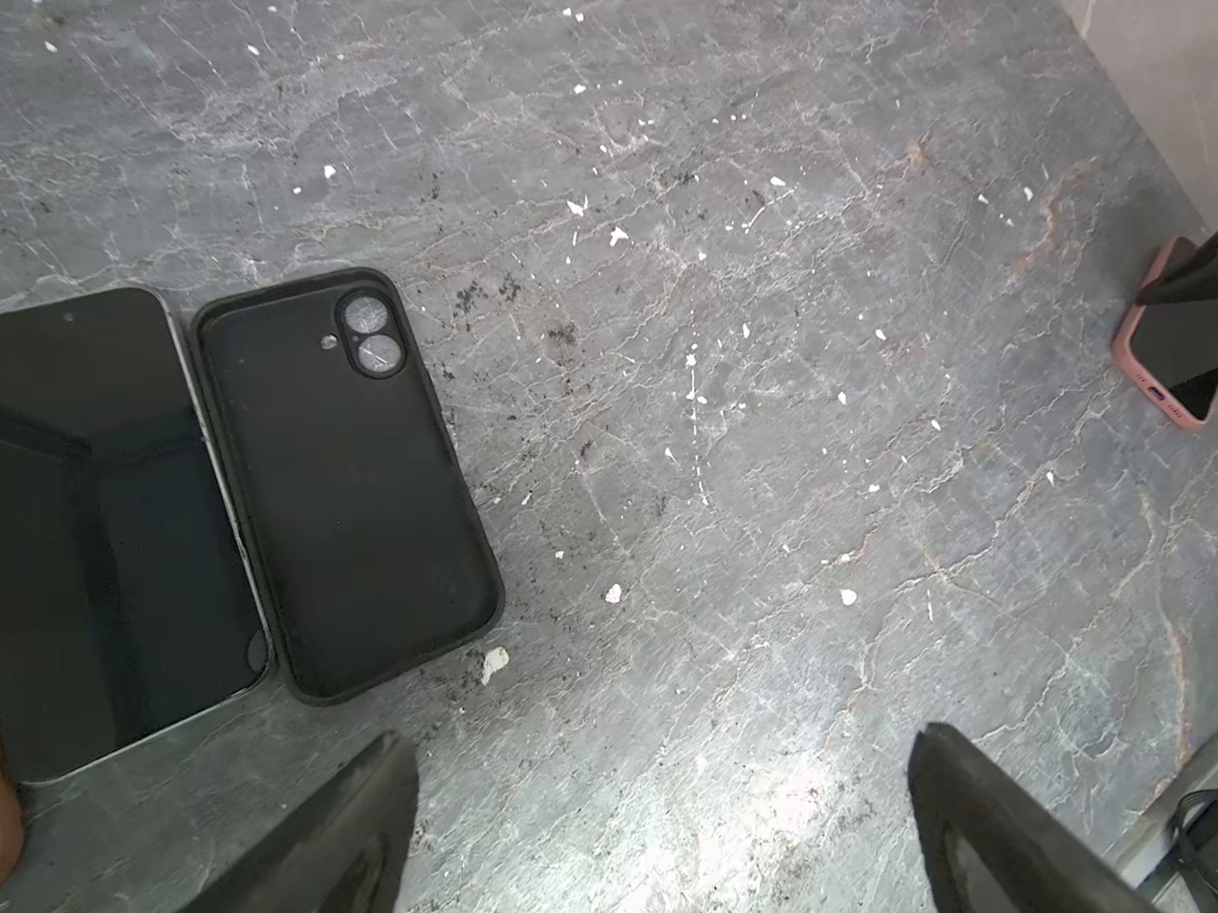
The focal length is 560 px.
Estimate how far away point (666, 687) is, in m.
0.227
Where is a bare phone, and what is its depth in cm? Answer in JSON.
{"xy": [90, 533], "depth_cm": 18.6}
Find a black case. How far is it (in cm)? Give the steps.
Location: (347, 489)
Opposite edges: (275, 285), (412, 668)
Size in the image = √((412 - 275)² + (668 - 285)²) = 407 px
Physical size ≈ 15.4 cm
Depth = focal length × physical size / size in the image = 560 × 15.4 / 407 = 21.2 cm
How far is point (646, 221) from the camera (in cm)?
29.5
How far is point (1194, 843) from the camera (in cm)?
26.8
